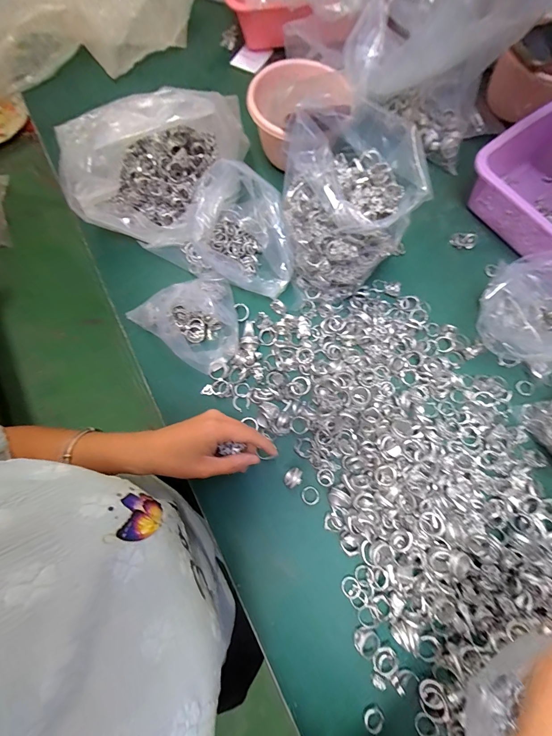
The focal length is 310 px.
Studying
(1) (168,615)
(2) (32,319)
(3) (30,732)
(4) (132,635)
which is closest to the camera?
(3) (30,732)

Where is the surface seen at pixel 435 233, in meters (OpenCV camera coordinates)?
(0.243, -0.205, 0.480)

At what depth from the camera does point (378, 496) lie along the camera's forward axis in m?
0.367

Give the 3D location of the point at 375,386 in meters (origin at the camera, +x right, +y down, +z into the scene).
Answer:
(0.126, 0.023, 0.399)

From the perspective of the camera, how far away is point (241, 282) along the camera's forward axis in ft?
1.406

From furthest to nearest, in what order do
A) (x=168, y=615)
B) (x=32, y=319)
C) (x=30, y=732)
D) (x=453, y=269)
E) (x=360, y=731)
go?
1. (x=32, y=319)
2. (x=453, y=269)
3. (x=360, y=731)
4. (x=168, y=615)
5. (x=30, y=732)

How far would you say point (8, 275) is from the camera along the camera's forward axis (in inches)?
44.53

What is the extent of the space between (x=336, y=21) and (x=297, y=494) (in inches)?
26.52

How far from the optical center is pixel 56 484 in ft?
0.738

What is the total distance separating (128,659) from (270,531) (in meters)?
0.200

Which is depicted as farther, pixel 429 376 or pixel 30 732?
pixel 429 376

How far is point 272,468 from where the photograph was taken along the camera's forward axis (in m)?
0.379

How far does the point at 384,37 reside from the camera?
0.435m

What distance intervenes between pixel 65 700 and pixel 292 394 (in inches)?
12.13

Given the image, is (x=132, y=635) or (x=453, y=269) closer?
(x=132, y=635)

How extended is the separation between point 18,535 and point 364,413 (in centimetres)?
34.2

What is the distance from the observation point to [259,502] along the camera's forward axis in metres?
0.371

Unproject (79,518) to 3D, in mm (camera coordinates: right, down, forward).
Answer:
(-133, 102, 212)

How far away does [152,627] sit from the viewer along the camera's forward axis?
0.201m

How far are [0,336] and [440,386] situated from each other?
4.692 feet

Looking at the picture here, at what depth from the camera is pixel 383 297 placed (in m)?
0.451

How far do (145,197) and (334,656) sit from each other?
611 mm

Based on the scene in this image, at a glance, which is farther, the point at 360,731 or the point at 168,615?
the point at 360,731
